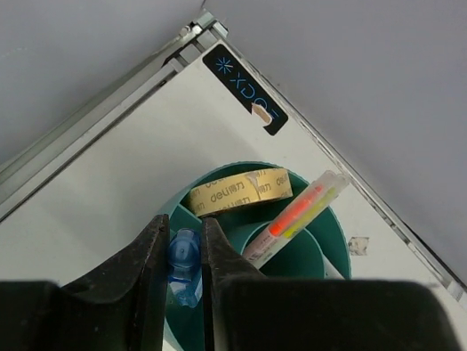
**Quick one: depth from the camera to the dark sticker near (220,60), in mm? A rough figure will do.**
367

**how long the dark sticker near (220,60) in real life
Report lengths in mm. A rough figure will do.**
109

